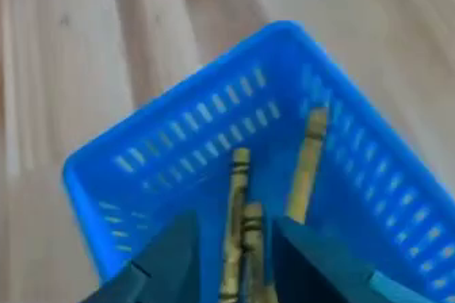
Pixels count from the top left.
### Suppose the lens faces north horizontally: is the blue basket at (146, 175) more to the west or east of the image centre?
west

### From the point of view of a person staring straight into this camera, is the blue basket at (146, 175) toward their left or right?
right

